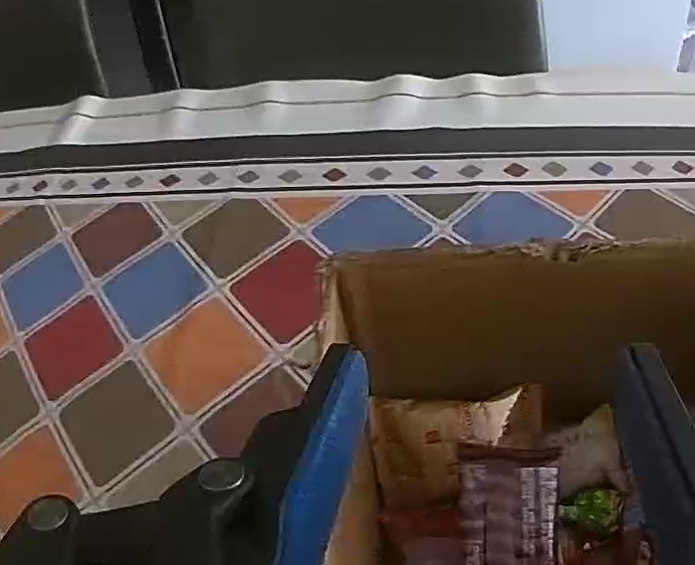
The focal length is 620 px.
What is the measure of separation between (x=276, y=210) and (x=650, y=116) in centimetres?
34.7

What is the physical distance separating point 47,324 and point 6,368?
4.8 cm

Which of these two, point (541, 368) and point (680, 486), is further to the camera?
point (541, 368)

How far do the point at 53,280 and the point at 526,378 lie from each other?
36.7cm

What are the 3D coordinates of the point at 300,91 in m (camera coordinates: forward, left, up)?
(0.582, 0.050, 0.182)

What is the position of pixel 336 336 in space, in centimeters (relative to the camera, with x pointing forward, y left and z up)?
(21.6, 0.4, -1.9)

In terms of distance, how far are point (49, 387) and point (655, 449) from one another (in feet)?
1.320

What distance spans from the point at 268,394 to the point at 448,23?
41.1 centimetres

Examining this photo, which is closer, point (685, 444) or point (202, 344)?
point (685, 444)

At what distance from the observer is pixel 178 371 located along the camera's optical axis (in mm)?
390

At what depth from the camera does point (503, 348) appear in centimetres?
26.3

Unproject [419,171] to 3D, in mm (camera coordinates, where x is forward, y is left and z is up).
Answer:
(488, -57, 89)

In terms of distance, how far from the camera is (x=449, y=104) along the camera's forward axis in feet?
1.795

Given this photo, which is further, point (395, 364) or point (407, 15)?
point (407, 15)

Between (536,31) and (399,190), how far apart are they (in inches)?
9.95

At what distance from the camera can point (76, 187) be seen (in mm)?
532

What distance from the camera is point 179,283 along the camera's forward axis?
0.440 m

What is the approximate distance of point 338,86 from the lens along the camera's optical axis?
57.9 cm

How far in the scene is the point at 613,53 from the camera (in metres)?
1.308

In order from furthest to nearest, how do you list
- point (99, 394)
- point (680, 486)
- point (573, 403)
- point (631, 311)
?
point (99, 394), point (573, 403), point (631, 311), point (680, 486)

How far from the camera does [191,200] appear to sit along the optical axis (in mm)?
499

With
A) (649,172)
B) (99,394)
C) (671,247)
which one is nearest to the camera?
(671,247)

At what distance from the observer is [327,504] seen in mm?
97
